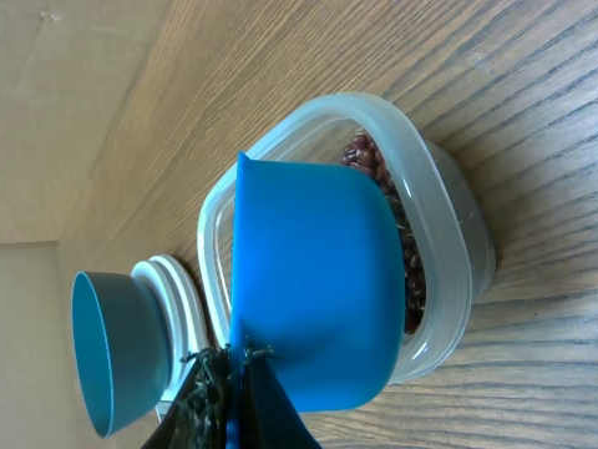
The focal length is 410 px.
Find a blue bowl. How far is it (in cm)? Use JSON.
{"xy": [122, 354], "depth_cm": 35.4}
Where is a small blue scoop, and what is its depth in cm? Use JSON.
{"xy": [318, 257], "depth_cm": 10.6}
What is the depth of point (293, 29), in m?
0.281
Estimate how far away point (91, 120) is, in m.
0.636
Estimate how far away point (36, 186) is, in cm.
80.5
